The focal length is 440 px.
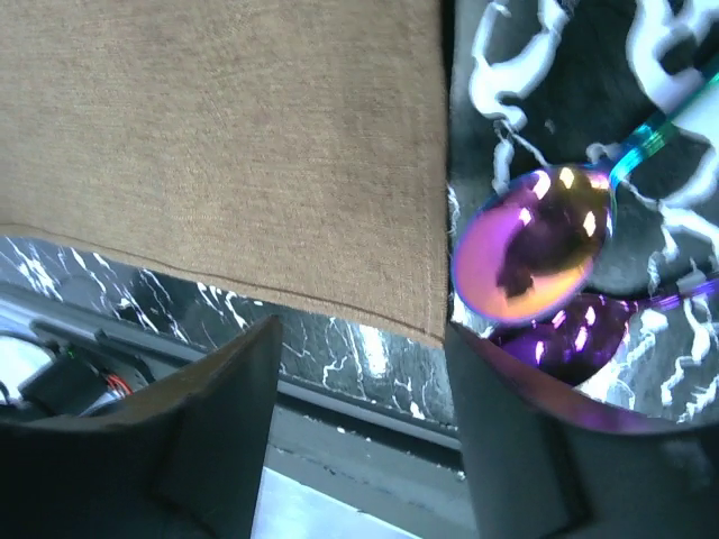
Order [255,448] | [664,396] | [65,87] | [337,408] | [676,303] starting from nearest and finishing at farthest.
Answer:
1. [255,448]
2. [676,303]
3. [664,396]
4. [65,87]
5. [337,408]

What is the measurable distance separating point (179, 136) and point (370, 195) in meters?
0.097

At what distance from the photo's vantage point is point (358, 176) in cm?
16.6

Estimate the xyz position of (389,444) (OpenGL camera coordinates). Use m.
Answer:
(0.016, -0.111, -0.286)

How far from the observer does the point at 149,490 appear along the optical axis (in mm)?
61

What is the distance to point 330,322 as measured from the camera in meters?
0.232

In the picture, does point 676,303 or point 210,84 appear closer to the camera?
point 676,303

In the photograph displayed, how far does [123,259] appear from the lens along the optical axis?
30.1cm

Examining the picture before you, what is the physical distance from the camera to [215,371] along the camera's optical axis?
9.8 cm

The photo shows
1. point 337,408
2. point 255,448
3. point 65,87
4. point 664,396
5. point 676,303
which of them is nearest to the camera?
point 255,448

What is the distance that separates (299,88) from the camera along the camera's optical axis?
0.154 m

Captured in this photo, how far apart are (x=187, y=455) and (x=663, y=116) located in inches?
5.21

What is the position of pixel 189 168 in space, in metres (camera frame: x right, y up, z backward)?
(-0.083, 0.050, -0.209)

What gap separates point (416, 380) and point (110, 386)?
378 mm

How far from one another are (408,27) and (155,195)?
0.169 metres

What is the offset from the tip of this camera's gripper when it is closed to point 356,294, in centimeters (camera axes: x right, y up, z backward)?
(-0.2, 1.0, -5.9)

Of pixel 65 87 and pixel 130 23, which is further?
pixel 65 87

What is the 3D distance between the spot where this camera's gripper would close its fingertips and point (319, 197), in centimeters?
6.3

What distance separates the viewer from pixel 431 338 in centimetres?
20.2

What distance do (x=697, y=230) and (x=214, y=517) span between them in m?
0.142

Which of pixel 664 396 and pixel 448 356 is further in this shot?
pixel 664 396

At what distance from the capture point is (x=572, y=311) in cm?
14.5

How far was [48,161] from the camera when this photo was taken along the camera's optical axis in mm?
266

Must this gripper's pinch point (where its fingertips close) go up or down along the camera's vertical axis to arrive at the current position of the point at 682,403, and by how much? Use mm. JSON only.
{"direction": "down", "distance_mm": 28}

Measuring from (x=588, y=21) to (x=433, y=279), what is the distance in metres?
0.101

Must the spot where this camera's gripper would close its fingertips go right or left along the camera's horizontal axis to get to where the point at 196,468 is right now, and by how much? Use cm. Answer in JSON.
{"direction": "left", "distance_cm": 2.8}

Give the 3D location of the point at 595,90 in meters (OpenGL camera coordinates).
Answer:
(0.060, 0.048, -0.114)
